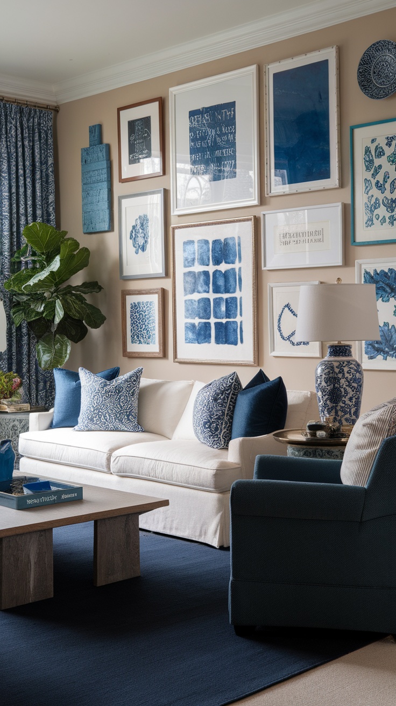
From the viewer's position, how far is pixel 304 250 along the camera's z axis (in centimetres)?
472

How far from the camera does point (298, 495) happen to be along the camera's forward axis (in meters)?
2.60

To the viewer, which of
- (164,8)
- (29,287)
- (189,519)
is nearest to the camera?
(189,519)

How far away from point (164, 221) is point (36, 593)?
3201 mm

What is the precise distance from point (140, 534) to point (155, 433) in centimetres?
85

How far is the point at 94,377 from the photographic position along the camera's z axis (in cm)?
498

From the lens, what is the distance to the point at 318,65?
4.59 m

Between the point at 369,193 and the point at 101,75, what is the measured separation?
2.66 metres

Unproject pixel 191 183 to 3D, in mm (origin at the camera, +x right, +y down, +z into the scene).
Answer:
(-45, -1226, 5355)

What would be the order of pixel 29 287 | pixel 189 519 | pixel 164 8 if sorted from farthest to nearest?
pixel 29 287
pixel 164 8
pixel 189 519

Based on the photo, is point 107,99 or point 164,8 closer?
point 164,8

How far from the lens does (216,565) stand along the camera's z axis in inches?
140

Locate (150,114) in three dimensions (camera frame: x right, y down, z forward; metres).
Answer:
(-0.36, -1.81, 5.59)

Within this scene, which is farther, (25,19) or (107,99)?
(107,99)

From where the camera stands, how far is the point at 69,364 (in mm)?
6418

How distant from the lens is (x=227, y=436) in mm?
4195

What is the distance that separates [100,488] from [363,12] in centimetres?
315

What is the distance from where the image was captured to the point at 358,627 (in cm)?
259

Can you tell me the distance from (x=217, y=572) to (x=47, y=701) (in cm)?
137

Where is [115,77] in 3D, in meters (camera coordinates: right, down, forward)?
(-0.65, -2.17, 5.82)

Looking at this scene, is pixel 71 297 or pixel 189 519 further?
pixel 71 297

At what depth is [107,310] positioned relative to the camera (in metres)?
6.06

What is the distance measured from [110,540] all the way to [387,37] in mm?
3222
